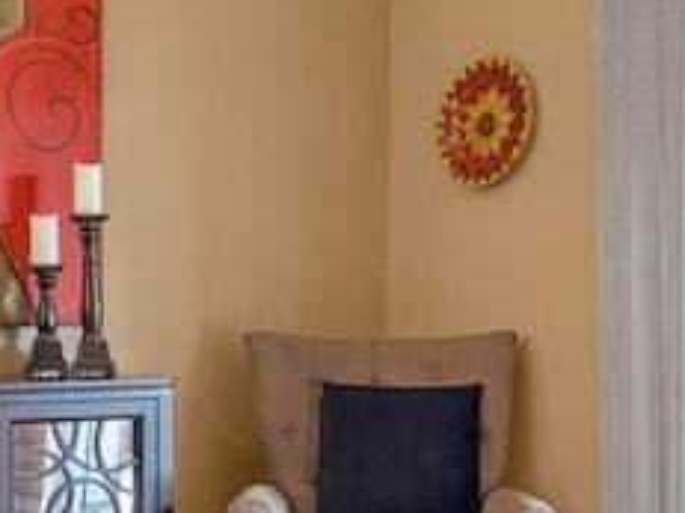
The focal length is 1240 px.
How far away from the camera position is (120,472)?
3154 millimetres

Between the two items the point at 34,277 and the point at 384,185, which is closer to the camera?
the point at 34,277

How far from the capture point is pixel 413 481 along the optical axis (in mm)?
3490

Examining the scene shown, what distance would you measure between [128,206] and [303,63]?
2.70 ft

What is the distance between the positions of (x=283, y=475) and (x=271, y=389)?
0.25 metres

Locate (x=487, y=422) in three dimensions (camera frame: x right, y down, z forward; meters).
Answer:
(0.41, 0.48, 3.63)

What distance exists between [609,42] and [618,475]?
3.84 ft

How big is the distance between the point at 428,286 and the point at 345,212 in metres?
0.37

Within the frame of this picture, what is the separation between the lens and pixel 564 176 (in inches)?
148

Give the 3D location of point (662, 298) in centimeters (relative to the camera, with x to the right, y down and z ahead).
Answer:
(81, 11, 335)

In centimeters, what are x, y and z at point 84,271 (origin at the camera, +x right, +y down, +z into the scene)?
(-73, 4, 343)

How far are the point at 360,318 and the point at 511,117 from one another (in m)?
0.86

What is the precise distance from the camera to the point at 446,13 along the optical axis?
163 inches

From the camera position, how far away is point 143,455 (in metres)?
3.18

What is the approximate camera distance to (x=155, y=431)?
10.5ft

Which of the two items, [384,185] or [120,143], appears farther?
[384,185]

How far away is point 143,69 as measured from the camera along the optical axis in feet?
12.2

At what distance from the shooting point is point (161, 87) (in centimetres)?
377

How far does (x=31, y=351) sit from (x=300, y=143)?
4.07 ft

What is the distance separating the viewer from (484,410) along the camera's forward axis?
11.9 feet
